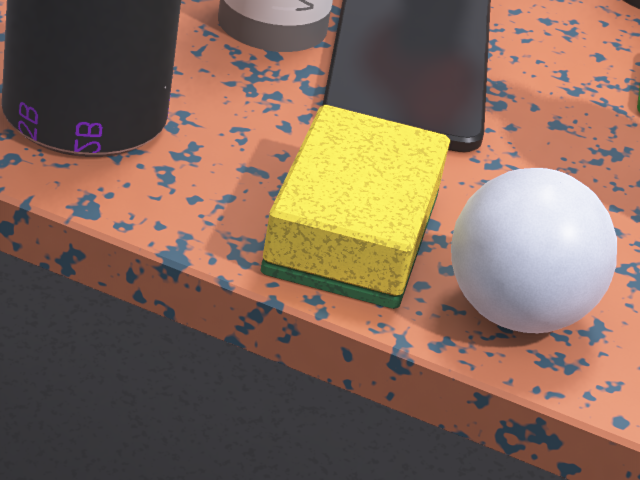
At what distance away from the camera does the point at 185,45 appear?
34.61 inches

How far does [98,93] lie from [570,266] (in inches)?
8.48

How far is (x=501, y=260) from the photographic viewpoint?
696 millimetres

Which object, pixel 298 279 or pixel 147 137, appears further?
pixel 147 137

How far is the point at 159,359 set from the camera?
204.2 centimetres

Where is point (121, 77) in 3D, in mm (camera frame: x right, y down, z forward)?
(-84, -69, 766)

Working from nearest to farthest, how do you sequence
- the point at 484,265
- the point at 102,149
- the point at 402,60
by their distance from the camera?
the point at 484,265
the point at 102,149
the point at 402,60

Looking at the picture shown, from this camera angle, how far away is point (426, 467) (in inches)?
77.24

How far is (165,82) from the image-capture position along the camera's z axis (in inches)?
31.11

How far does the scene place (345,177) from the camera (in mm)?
749

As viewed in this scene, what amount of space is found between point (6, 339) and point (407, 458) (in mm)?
467

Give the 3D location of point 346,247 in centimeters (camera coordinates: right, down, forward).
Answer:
(1.1, 0.3, 72.2)

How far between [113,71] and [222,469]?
1.19m

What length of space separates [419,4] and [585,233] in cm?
26.7

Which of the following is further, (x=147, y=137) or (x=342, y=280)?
(x=147, y=137)

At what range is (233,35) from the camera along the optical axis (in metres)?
0.89

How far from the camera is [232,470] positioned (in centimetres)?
191.4
